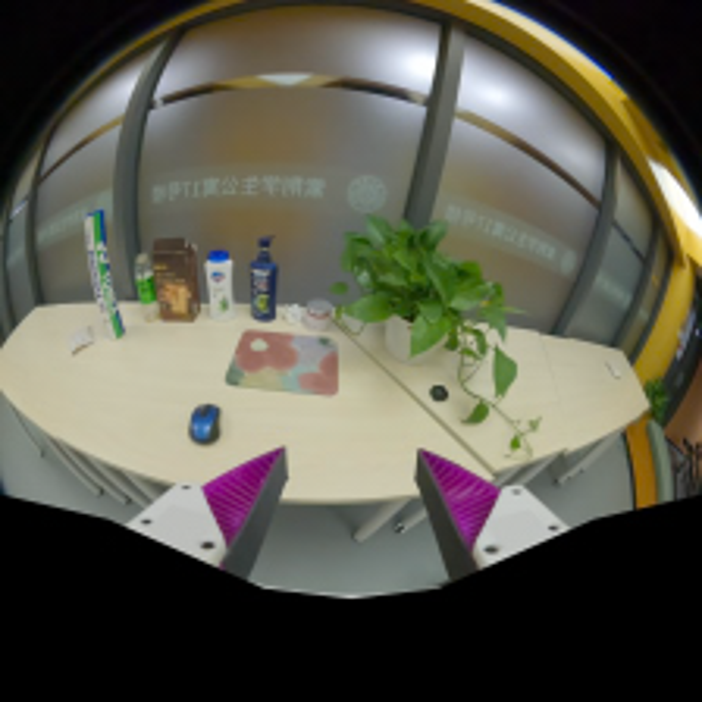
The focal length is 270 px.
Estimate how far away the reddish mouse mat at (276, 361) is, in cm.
66.6
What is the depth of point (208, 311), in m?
0.760
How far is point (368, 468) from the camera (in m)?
0.466
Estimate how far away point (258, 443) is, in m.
0.465
